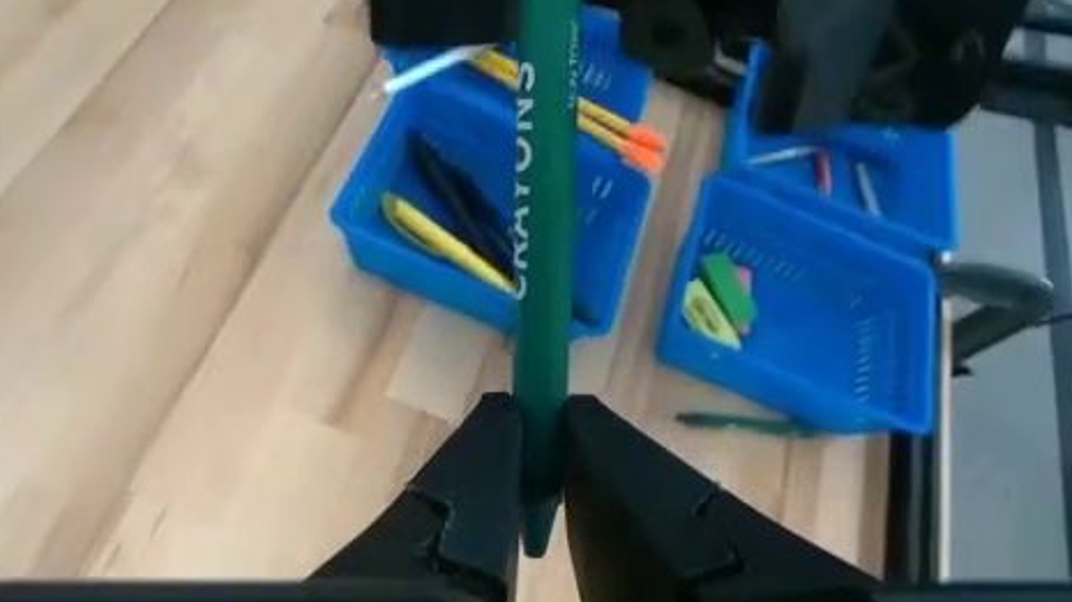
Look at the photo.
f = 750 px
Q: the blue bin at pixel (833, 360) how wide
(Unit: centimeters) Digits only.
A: 15.7
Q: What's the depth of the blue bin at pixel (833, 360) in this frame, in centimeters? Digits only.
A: 46.6
